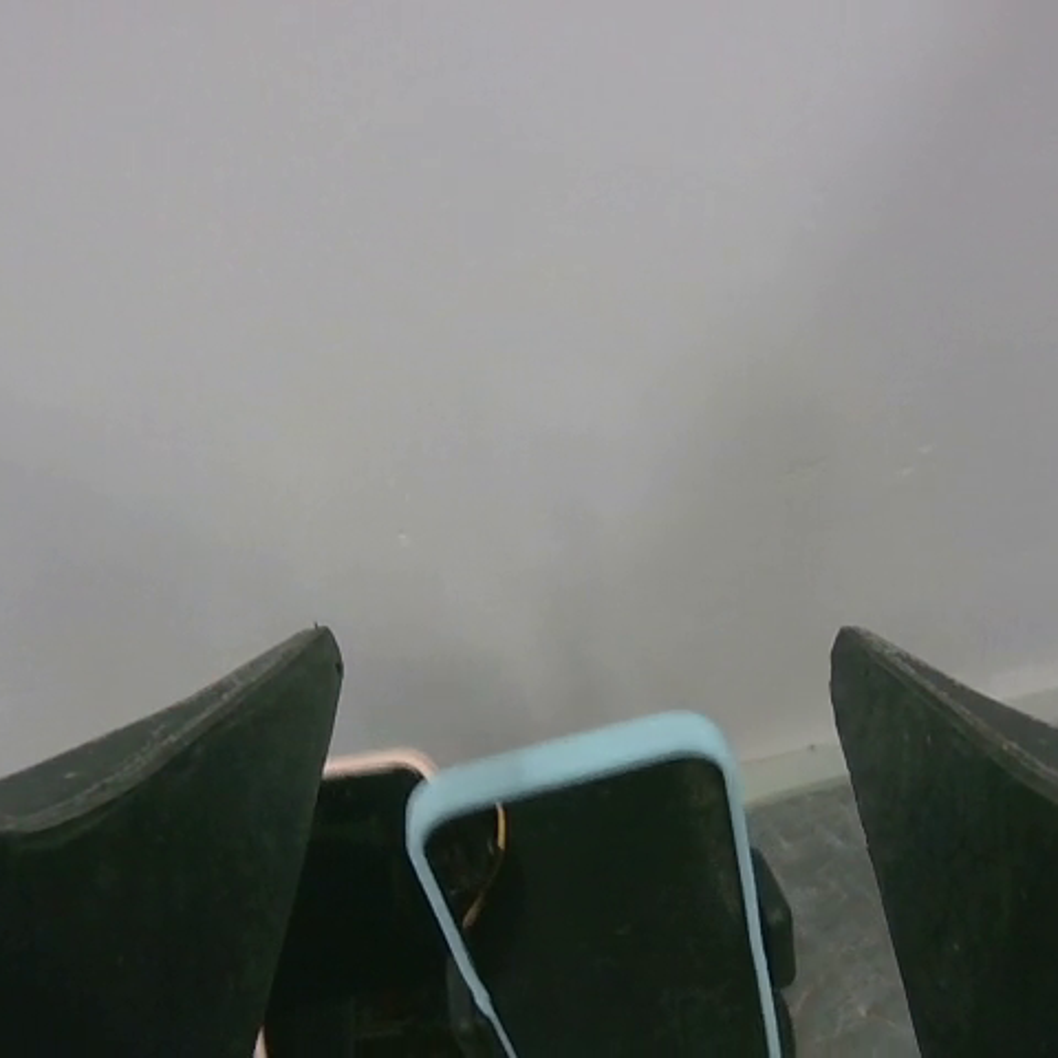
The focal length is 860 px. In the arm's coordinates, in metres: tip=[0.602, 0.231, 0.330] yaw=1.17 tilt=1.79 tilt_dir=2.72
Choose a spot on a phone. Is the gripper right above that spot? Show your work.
Phone: pixel (611, 942)
Spot straight below the gripper: (646, 970)
Error right in the image ≈ -0.008 m
Error up in the image ≈ 0.003 m
Image right, in the arm's axes = (cos(yaw), sin(yaw)) = (cos(1.17), sin(1.17)) = (0.390, 0.921)
Image up, in the arm's axes = (-sin(yaw), cos(yaw)) = (-0.921, 0.390)
Move = error right × image right + error up × image up = -0.008 × (0.390, 0.921) + 0.003 × (-0.921, 0.390) = (-0.006, -0.006) m
New position = tip + move = (0.602, 0.231) + (-0.006, -0.006) = (0.596, 0.225) m
Distance to move = √((-0.006)² + (-0.006)²) = 0.008 m
Lined up (within 0.02 m)? 0.008 < 0.02, so yes
